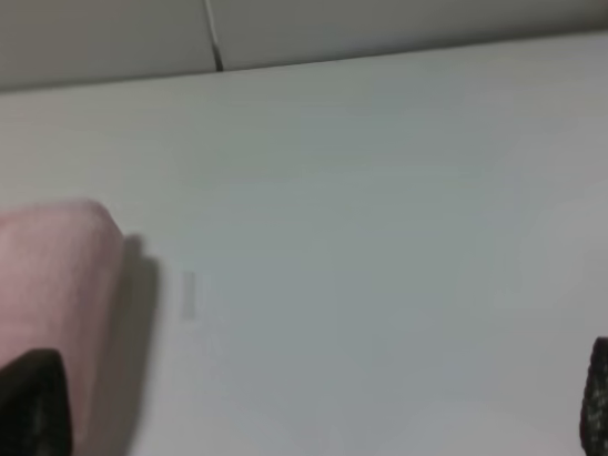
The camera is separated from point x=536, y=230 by 18.9 in.
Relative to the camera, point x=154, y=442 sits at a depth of 16.3 in.
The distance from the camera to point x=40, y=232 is 18.5 in.
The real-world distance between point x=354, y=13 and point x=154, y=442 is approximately 17.6 in.
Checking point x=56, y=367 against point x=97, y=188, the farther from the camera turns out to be point x=97, y=188.
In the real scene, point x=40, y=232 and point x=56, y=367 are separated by 15.4 in, point to point.
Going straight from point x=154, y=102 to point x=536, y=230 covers 15.4 in.
